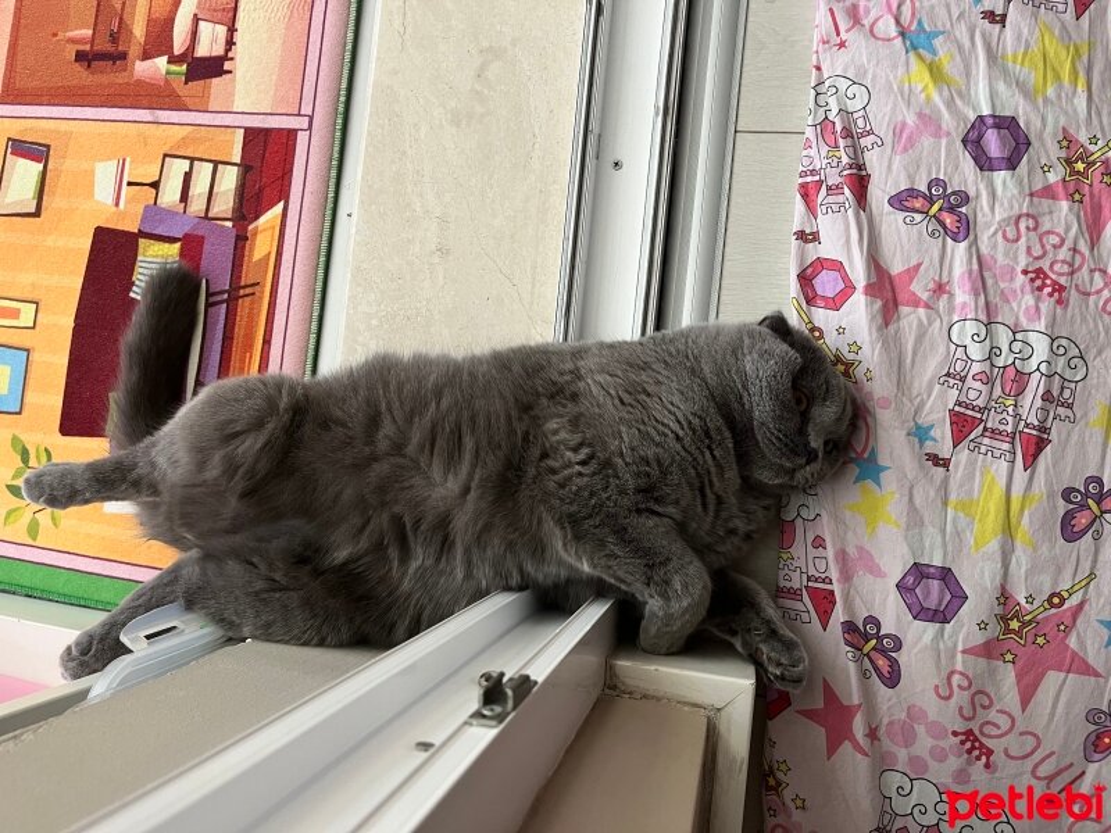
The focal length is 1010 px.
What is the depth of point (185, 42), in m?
0.859
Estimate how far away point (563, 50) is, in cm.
80.4
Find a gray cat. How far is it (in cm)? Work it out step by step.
Location: (463, 481)
Opposite edges: (24, 492), (840, 458)
Apparent span = sqrt((840 - 24)**2 + (492 - 458)**2) = 817 px
Real span ~ 52.0 cm
Depth = focal length * real span / apparent span = 1010 * 52.0 / 817 = 64.3 cm
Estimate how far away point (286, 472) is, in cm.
63.5
